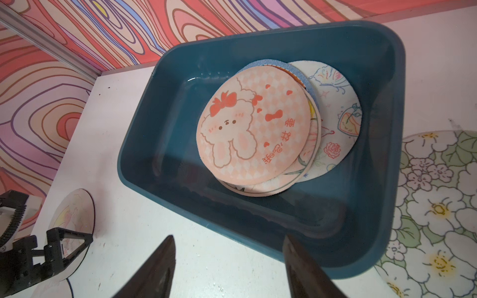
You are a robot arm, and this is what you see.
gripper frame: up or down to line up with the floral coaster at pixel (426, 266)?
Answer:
Shift down.
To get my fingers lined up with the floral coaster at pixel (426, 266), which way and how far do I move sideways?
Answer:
Maybe 7.5 inches right.
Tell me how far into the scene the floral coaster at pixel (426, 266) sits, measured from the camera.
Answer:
Estimated at 6.5 inches.
